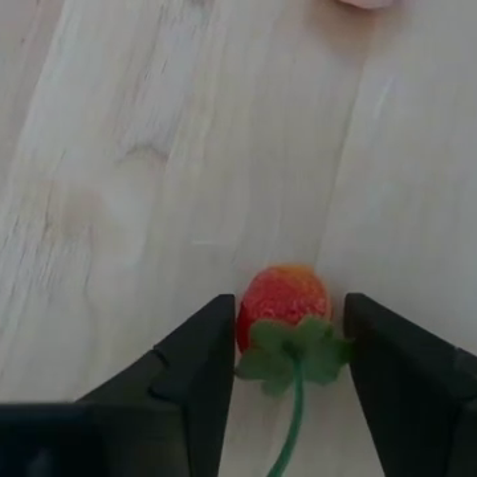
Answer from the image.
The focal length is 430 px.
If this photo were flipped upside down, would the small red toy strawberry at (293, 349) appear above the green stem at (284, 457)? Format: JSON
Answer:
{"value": "no"}
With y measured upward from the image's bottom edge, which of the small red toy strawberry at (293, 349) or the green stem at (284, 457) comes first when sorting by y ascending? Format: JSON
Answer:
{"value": "the green stem"}
